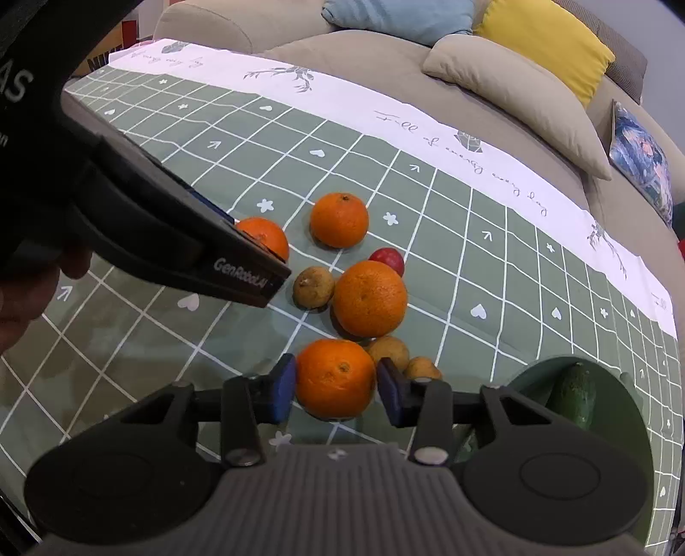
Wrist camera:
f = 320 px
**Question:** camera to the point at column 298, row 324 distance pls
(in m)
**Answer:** 0.205 m

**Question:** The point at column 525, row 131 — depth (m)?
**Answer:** 0.494 m

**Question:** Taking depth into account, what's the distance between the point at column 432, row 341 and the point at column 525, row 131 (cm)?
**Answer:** 53.0 cm

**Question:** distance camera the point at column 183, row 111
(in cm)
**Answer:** 30.7 cm

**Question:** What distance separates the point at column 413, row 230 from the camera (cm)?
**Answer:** 27.4 cm

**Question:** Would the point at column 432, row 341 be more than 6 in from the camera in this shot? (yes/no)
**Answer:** yes

